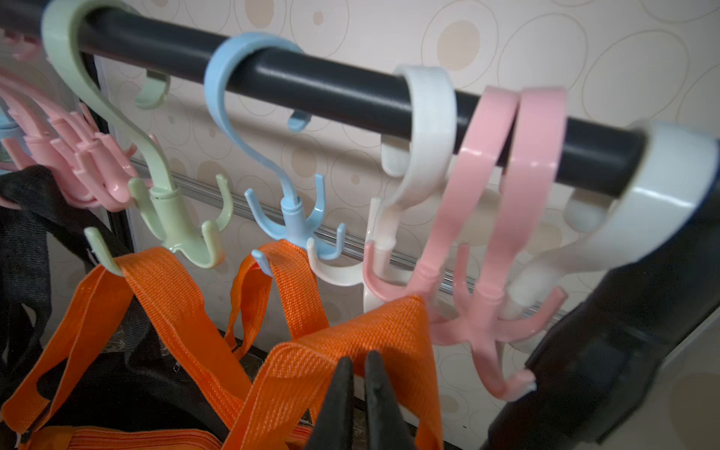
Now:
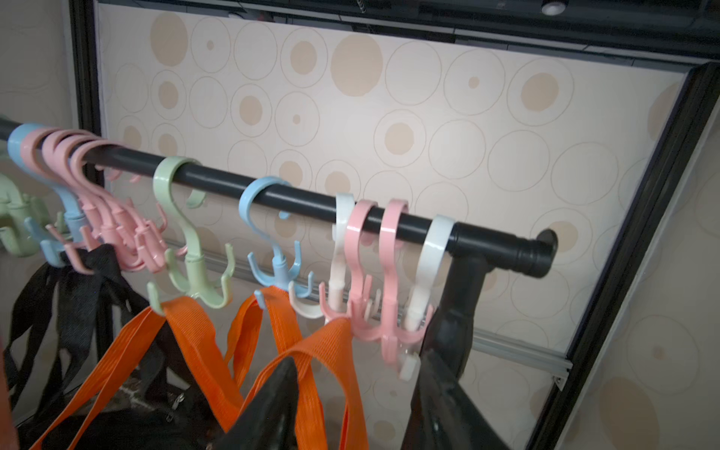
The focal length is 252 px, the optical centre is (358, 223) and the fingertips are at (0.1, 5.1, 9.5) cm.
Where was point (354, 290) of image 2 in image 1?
[428, 261]
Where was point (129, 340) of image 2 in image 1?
[87, 302]
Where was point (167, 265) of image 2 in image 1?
[135, 201]
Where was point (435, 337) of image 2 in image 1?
[576, 366]
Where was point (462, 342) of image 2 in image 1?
[641, 388]
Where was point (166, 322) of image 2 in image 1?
[129, 286]
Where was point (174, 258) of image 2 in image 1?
[144, 191]
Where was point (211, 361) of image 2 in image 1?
[196, 341]
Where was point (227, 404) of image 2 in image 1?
[224, 393]
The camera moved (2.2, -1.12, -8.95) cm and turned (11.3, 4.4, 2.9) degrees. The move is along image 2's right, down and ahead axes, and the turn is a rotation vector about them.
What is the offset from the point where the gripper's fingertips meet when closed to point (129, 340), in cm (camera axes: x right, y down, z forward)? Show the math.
Same point in image 1: (87, 302)
Lens distortion: small
Without the rotation = (87, 302) rotated by (-11.3, -4.4, -2.9) degrees = (17, 390)
Parallax in x = 17 - 129 = -112 px
Pixels from centre = 17 - 358 = -341 px
Depth = (focal length × move right - pixels from centre × move ahead) / parallax = (252 × 2.2 - (-341) × (-8.95)) / (-112) = (554.4 - 3051.95) / (-112) = -2497.55 / (-112) = 22.3 cm
Right of the camera ≈ -20.4 cm
Down from the camera ≈ 9.7 cm
From the fingertips = (right, down, depth) - fingertips = (-20.4, 9.7, 22.3) - (0.1, 5.1, 9.5) = (-20.5, 4.6, 12.8) cm
Would the fingertips close on that exact spot? no
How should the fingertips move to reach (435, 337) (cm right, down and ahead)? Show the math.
Same point in image 1: (576, 366)
Lens distortion: small
Without the rotation = (576, 366) rotated by (-11.3, -4.4, -2.9) degrees = (579, 415)
Parallax in x = 579 - 435 = 144 px
Pixels from centre = 579 - 358 = 221 px
Depth = (focal length × move right - pixels from centre × move ahead) / parallax = (252 × 2.2 - 221 × (-8.95)) / 144 = (554.4 - (-1977.95)) / 144 = 2532.35 / 144 = 17.6 cm
Right of the camera ≈ 5.3 cm
Down from the camera ≈ 7.5 cm
From the fingertips = (right, down, depth) - fingertips = (5.3, 7.5, 17.6) - (0.1, 5.1, 9.5) = (5.2, 2.4, 8.1) cm
Would the fingertips close on that exact spot? no
